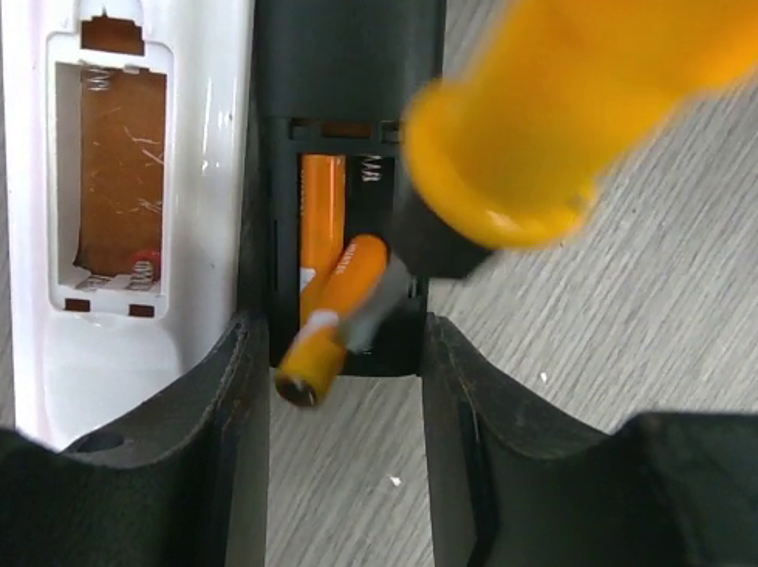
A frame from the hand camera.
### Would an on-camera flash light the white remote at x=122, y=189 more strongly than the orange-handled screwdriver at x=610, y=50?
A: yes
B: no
B

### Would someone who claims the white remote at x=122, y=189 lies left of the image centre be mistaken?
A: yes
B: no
B

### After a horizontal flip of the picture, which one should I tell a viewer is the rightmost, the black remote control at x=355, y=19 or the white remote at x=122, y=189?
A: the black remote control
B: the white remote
B

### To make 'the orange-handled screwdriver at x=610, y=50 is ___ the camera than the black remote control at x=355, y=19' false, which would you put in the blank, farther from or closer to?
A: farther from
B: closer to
A

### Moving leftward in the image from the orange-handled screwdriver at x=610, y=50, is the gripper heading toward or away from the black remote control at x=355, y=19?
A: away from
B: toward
B

